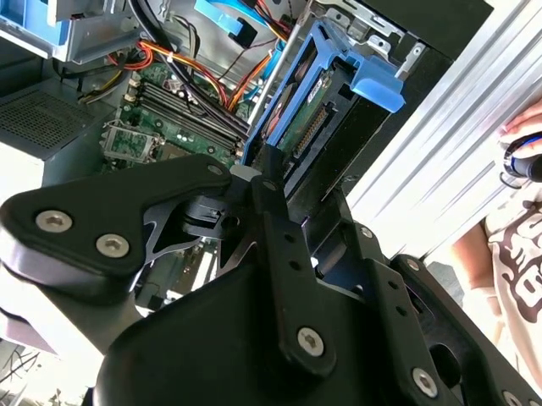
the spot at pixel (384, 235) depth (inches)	20.7
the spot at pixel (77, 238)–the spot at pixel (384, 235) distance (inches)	20.2
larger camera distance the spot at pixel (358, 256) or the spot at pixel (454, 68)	spot at pixel (454, 68)
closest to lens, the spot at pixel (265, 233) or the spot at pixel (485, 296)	spot at pixel (265, 233)
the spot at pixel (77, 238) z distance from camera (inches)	2.6
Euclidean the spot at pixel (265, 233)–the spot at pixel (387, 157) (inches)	15.9
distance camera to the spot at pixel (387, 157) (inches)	17.8
